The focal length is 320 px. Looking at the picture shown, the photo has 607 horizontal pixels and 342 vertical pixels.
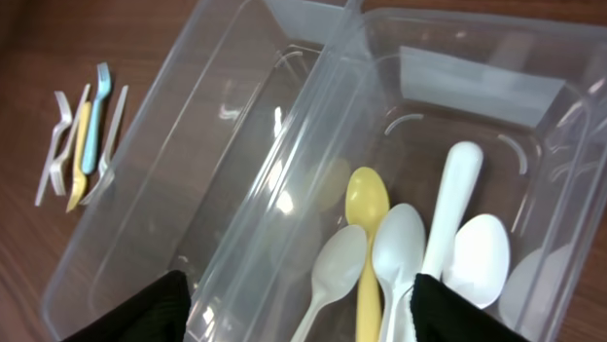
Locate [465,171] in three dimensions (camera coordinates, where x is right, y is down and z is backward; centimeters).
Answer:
(11.2, 0.0, -21.8)

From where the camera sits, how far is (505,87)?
18.1 cm

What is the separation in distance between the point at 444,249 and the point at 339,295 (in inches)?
3.22

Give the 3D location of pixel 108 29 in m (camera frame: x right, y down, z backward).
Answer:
(-0.299, -0.216, -0.475)

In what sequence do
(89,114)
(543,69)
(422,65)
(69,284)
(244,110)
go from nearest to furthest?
1. (543,69)
2. (422,65)
3. (69,284)
4. (244,110)
5. (89,114)

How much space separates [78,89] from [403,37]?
0.49 m

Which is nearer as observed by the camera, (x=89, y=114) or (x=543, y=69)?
(x=543, y=69)

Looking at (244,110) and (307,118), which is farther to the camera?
(244,110)

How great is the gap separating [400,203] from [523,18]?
0.17 meters

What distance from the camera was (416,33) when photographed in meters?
0.17

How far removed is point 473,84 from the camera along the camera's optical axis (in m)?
0.19

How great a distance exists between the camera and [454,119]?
0.786ft

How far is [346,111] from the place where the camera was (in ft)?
0.87

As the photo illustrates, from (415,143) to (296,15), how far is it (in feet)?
0.48

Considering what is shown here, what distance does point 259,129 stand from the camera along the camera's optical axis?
31.3 cm

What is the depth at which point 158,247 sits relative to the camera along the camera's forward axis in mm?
327

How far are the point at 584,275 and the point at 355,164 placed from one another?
0.16m

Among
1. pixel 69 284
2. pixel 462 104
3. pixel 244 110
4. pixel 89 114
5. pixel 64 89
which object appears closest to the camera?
pixel 462 104

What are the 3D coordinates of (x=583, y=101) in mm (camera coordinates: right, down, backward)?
(133, -33, -150)

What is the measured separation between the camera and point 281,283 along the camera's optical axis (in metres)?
0.27

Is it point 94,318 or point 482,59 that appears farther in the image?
point 94,318

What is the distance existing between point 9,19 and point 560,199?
3.110 ft

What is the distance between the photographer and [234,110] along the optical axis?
1.065 feet
